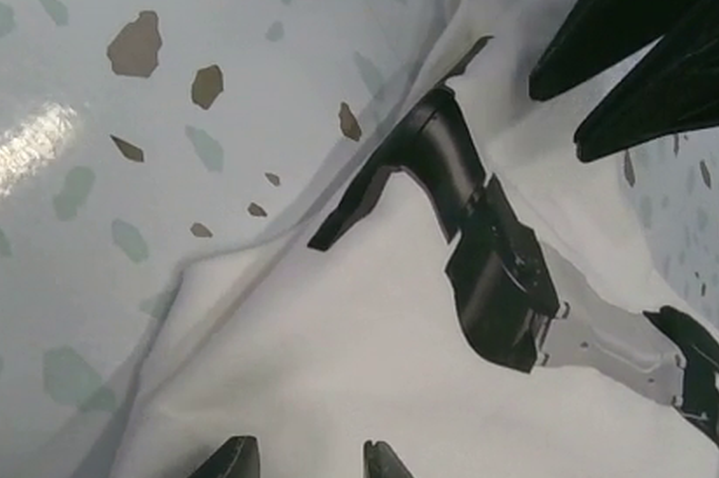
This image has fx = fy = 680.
Hey, is the white cloth at pixel (302, 349) within 4.7 cm of your fingertips right now? Yes or no?
Yes
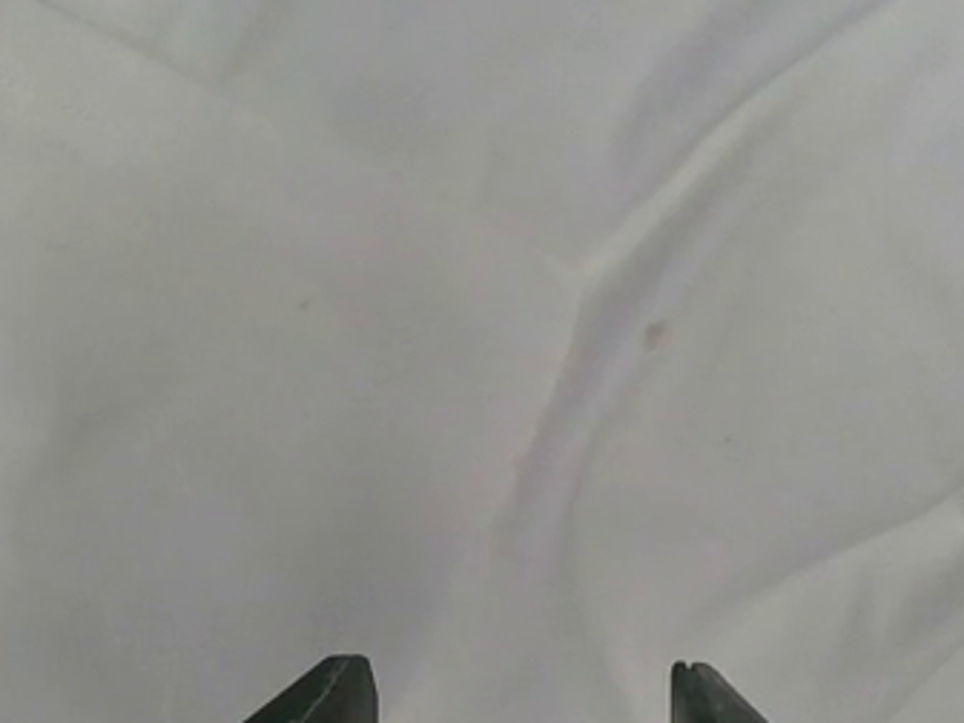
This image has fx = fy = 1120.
Hey, is the white cloth at pixel (865, 256) within 20 cm of your fingertips right now? Yes or no?
Yes
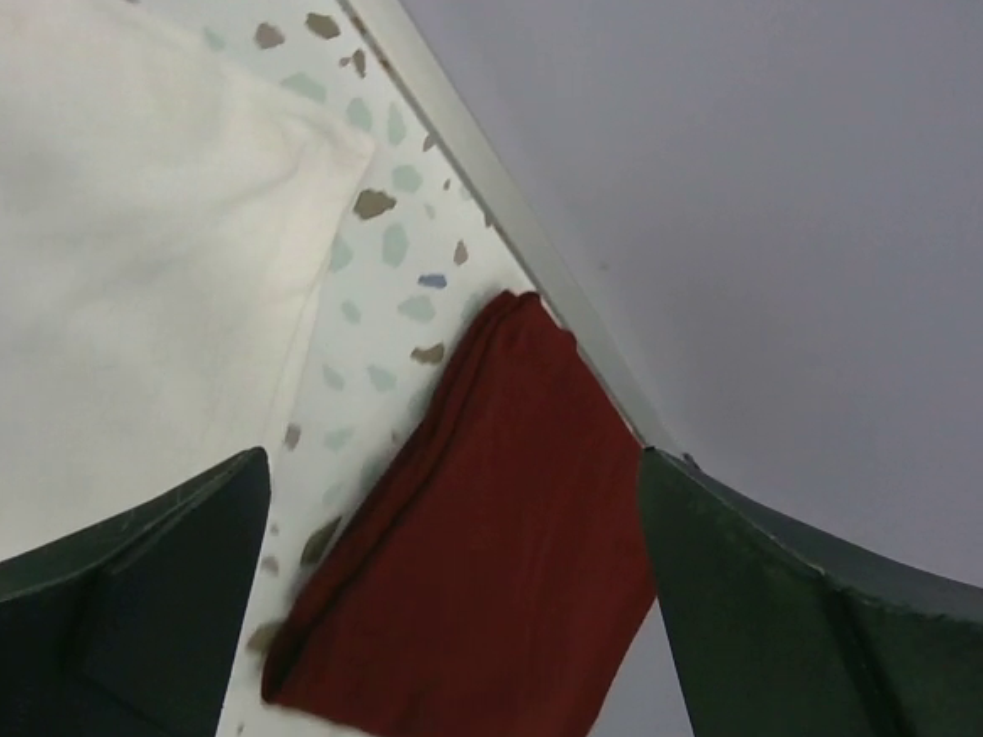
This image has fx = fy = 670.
Hey, is the white cloth at pixel (127, 206) within 20 cm of your fingertips right now? Yes or no?
Yes
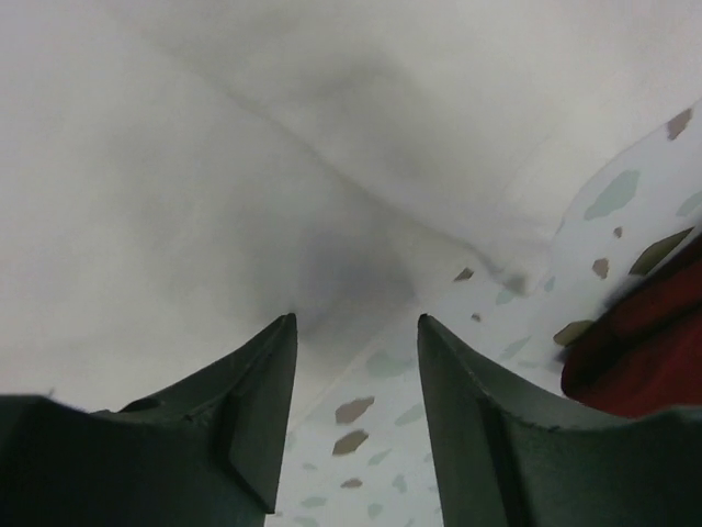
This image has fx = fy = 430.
Hey, is the white cloth at pixel (213, 159) within 20 cm of your fingertips right now? Yes or no?
Yes
